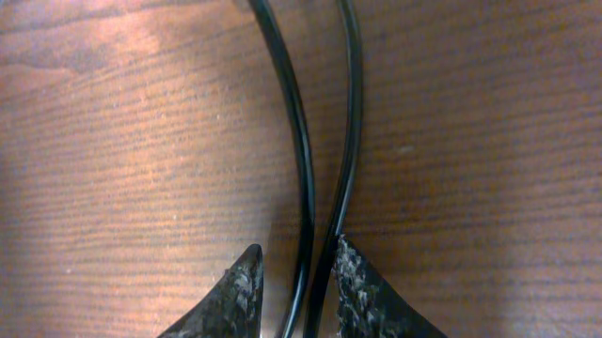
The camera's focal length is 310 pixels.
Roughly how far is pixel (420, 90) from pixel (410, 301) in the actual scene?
6.3 centimeters
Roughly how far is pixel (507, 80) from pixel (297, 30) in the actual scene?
6.5 centimeters
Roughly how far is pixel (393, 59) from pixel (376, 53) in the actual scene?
0.6 centimeters
